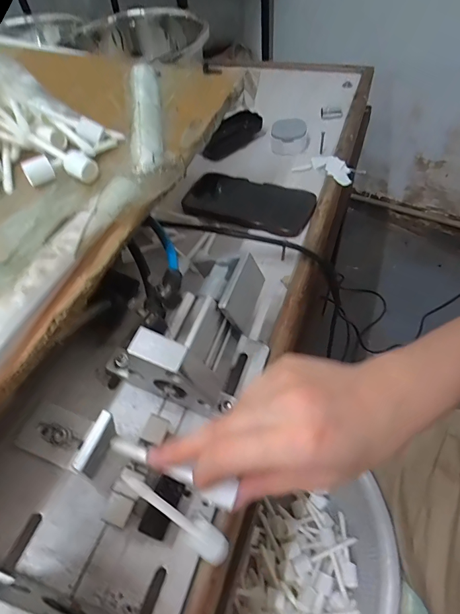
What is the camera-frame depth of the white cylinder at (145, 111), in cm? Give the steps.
Opposite edges: (145, 62), (144, 174)
Real size across the view ≈ 10.3 cm
Size in the image = sqrt((145 - 144)^2 + (174 - 62)^2) = 112 px
Focal length ≈ 370 px
Depth = focal length * real size / size in the image = 370 * 10.3 / 112 = 34.0 cm
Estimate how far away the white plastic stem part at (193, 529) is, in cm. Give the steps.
Opposite edges: (126, 468), (223, 562)
Real size across the view ≈ 8.7 cm
Size in the image = sqrt((223 - 126)^2 + (562 - 468)^2) = 135 px
Depth = focal length * real size / size in the image = 370 * 8.7 / 135 = 23.8 cm
